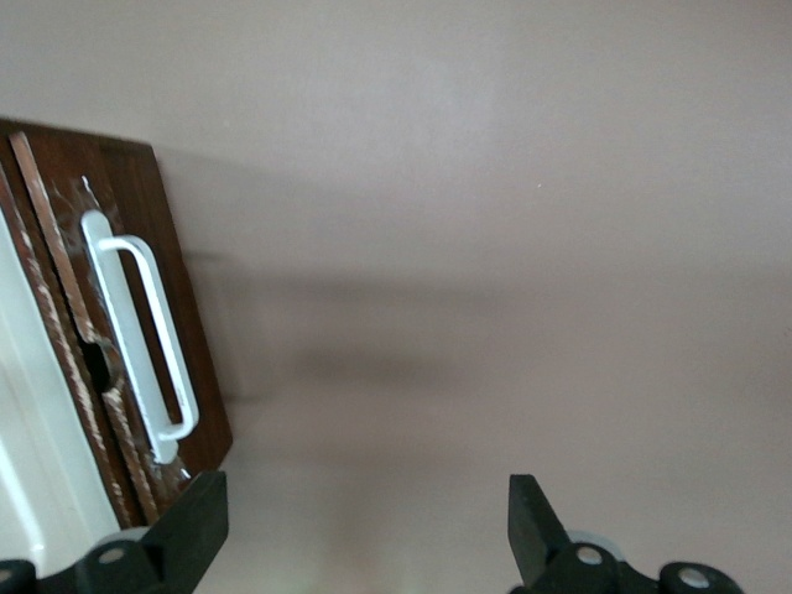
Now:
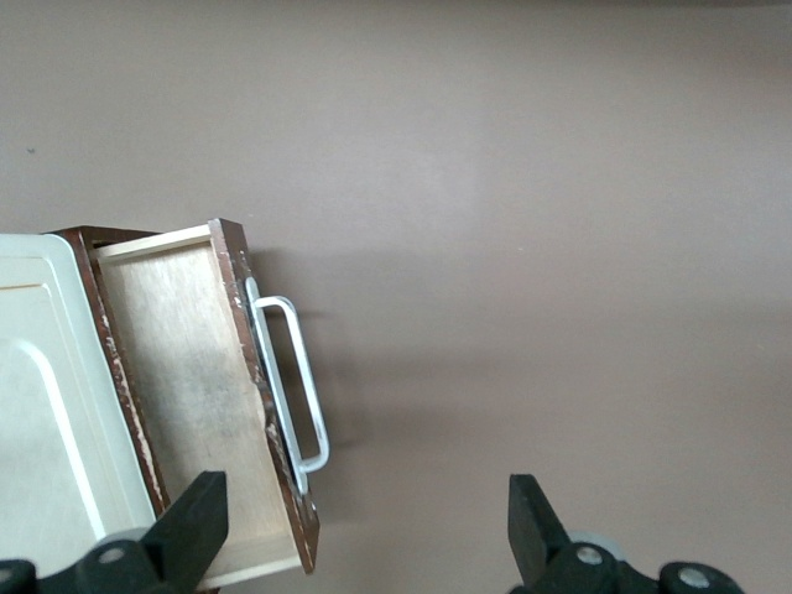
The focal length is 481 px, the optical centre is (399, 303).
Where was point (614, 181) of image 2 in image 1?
[660, 111]
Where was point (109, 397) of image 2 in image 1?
[36, 331]
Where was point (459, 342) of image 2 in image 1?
[459, 287]
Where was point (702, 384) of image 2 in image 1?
[722, 353]
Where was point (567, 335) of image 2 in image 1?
[581, 289]
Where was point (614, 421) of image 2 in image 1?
[620, 385]
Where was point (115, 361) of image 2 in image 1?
[43, 289]
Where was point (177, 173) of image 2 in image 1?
[139, 65]
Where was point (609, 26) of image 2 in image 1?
out of view
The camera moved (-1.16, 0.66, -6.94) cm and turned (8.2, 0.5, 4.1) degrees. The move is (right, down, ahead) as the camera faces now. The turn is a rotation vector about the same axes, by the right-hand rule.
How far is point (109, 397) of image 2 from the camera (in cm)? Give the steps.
In image 1: (36, 331)
Lens distortion: small
Without the rotation = (36, 331) rotated by (-8.2, -0.5, -4.1) degrees = (26, 429)
Shift in x = 26 − 109 = -83 px
Pixels from centre = 26 − 399 = -373 px
Depth = (focal length × move right − pixels from centre × move ahead) ÷ shift = (481 × (-1.16) − (-373) × (-6.94)) ÷ (-83) = (-557.96 − 2588.62) ÷ (-83) = -3146.58 ÷ (-83) = 37.9 cm
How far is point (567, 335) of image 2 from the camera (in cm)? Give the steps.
In image 1: (581, 289)
Lens distortion: small
Without the rotation = (581, 289) rotated by (-8.2, -0.5, -4.1) degrees = (578, 345)
Shift in x = 578 − 567 = 11 px
Pixels from centre = 578 − 399 = 179 px
Depth = (focal length × move right − pixels from centre × move ahead) ÷ shift = (481 × (-1.16) − 179 × (-6.94)) ÷ 11 = (-557.96 − (-1242.26)) ÷ 11 = 684.3 ÷ 11 = 62.2 cm
